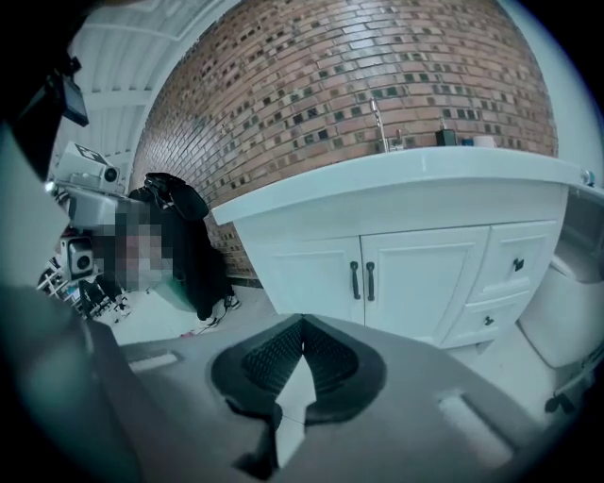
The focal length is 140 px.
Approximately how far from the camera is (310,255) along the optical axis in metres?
0.350

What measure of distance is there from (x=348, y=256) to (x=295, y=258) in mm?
137

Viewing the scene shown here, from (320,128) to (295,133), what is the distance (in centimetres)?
12.8

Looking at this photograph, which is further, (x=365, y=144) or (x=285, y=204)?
(x=365, y=144)

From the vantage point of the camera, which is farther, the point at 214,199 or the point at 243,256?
the point at 243,256

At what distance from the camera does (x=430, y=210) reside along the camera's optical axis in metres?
0.202

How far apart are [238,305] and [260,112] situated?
4.683 feet

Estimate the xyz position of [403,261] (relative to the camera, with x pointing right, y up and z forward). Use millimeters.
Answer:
(212, -41, 265)

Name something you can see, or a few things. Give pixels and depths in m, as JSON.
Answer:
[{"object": "cabinet door", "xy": [416, 283], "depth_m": 0.273}]

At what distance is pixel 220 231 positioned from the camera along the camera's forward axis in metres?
1.181

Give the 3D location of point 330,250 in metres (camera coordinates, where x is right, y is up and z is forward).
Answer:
(0.063, -0.019, 0.323)

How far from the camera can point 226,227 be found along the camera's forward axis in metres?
1.125

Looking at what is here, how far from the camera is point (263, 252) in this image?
405 mm

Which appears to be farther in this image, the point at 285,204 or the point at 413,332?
the point at 413,332

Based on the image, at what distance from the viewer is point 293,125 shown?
60.1cm

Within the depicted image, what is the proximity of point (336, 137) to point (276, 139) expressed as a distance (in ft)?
1.051

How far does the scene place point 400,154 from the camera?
0.515 feet

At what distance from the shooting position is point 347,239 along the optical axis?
0.966 ft
